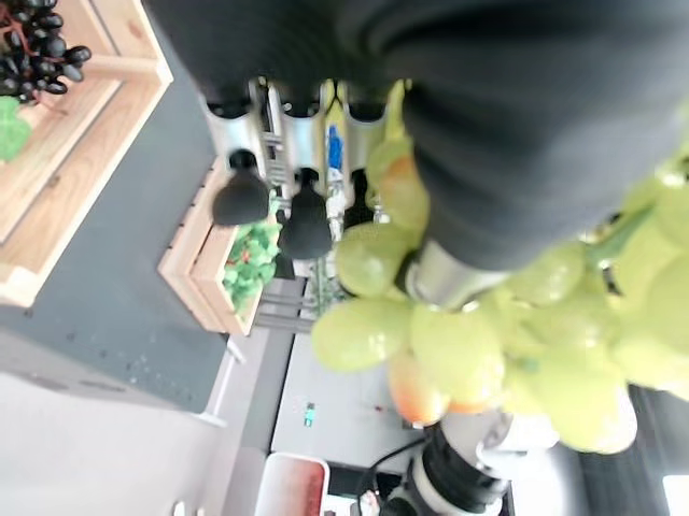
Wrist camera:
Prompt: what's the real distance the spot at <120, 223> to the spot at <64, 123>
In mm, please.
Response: About 172 mm

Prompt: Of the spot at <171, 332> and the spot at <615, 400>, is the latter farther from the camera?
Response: No

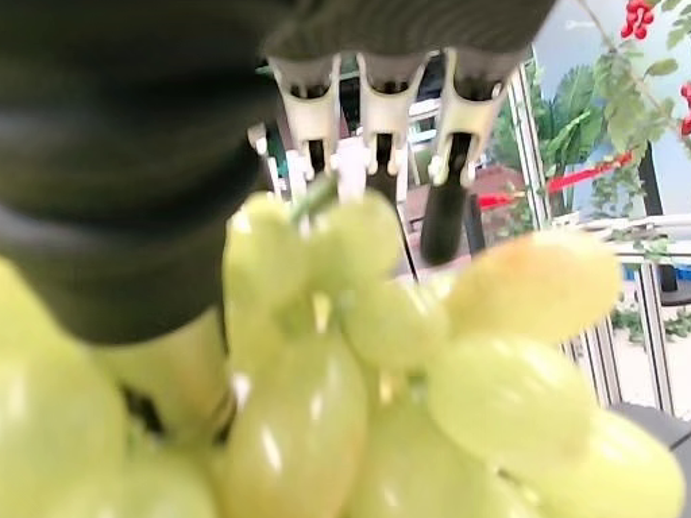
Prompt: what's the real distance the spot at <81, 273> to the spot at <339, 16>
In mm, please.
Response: About 58 mm

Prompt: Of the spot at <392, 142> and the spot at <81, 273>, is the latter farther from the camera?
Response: No

